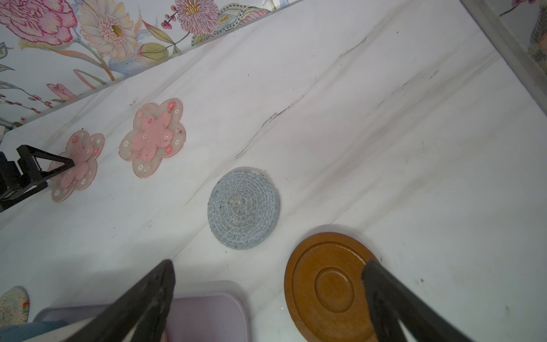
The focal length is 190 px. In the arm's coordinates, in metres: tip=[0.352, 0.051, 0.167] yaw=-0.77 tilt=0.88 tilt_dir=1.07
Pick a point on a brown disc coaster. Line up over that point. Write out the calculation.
Brown disc coaster: at (331, 284)
Spot straight below the gripper: (301, 253)
Offset right in the image: about 0.029 m
Offset up in the image: about -0.029 m
Image right, in the arm's axes = (cos(yaw), sin(yaw)) = (cos(-0.77), sin(-0.77)) = (0.718, -0.696)
Image up, in the arm's axes = (-sin(yaw), cos(yaw)) = (0.696, 0.718)
Move = offset right * image right + offset up * image up = 0.029 * (0.718, -0.696) + (-0.029) * (0.696, 0.718) = (0.001, -0.041) m
New position = tip + move = (0.352, 0.051) + (0.001, -0.041) = (0.353, 0.010) m
Distance to move = sqrt(0.001^2 + (-0.041)^2) = 0.041 m
Lined up before the move (within 0.02 m)? 0.041 >= 0.02, so no
